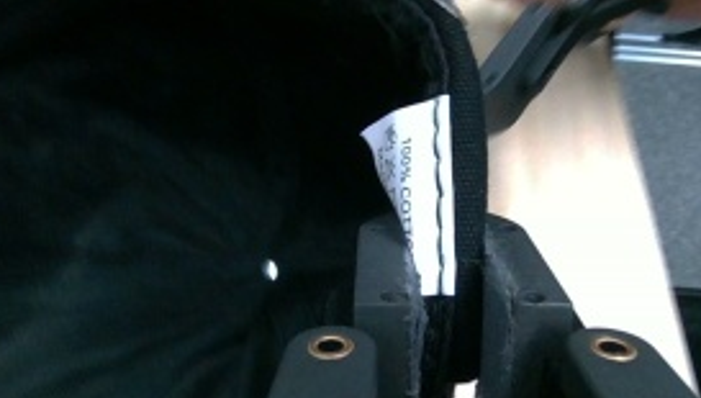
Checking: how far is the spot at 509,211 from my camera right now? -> Depth: 243 millimeters.
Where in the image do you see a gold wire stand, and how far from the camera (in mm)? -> I can't spot any gold wire stand.
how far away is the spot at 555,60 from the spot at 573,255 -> Approximately 92 millimeters.
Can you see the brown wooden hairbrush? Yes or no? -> no
